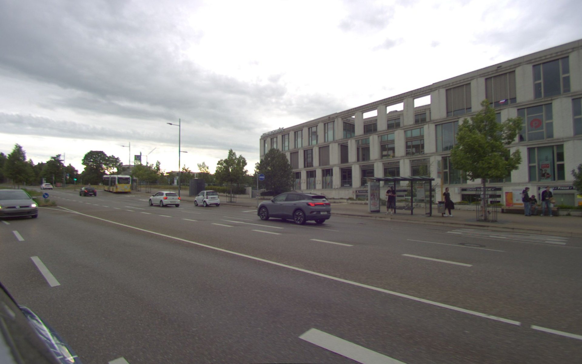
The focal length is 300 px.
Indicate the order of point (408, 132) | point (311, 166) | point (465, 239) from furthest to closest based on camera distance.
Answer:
1. point (311, 166)
2. point (408, 132)
3. point (465, 239)

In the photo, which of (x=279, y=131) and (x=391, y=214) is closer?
(x=391, y=214)

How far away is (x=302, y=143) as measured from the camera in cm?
5845

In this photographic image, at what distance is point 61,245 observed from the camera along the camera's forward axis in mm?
7976

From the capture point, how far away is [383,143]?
5176 centimetres

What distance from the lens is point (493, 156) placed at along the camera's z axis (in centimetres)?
1515

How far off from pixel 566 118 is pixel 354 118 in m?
25.2

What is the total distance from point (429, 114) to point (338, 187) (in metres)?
17.8

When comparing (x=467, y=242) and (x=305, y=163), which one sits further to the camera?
(x=305, y=163)

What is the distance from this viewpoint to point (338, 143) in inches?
1994

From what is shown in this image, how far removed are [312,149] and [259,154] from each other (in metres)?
18.2

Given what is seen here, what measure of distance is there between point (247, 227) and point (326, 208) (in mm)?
3881

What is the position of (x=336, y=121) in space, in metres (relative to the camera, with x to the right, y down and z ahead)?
(8.34, -9.69, 50.68)

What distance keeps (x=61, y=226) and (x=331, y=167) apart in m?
43.1

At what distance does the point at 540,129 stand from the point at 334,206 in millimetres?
27514

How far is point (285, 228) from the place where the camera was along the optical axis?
42.1 ft

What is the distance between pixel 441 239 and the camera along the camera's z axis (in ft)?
35.7

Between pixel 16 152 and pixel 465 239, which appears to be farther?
pixel 16 152

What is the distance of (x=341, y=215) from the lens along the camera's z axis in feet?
48.4

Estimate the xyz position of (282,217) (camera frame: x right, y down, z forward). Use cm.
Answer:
(-24, 187, 1617)

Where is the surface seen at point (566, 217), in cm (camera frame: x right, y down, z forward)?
(1638, 206, 1772)

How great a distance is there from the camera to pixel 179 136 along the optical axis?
39751mm

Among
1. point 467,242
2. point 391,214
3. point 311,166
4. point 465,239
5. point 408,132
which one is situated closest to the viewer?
point 467,242
